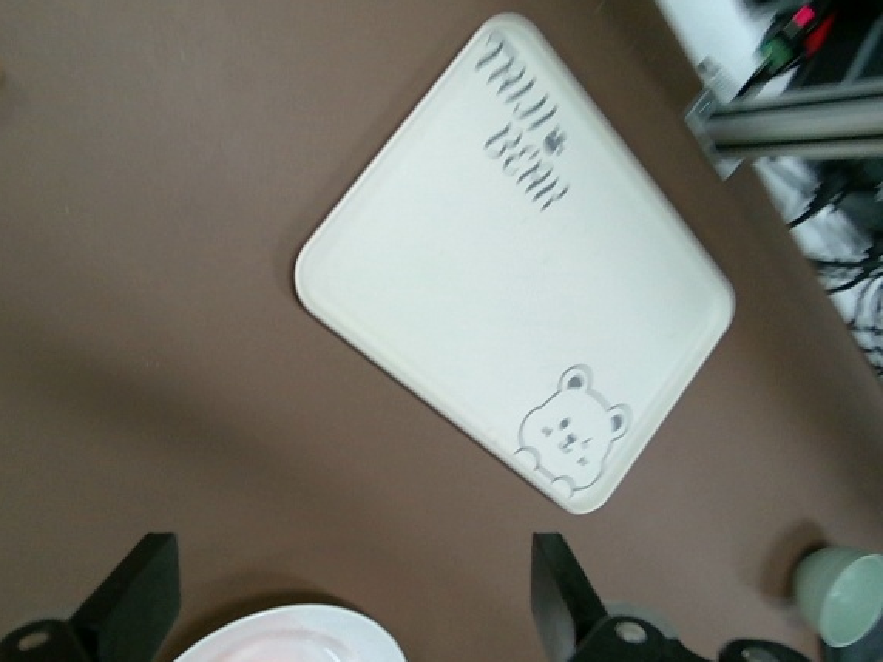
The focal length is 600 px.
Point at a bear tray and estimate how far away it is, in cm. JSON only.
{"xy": [513, 281], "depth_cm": 49.3}
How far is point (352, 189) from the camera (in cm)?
42.3
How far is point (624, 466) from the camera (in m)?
0.585
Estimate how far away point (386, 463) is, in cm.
48.1
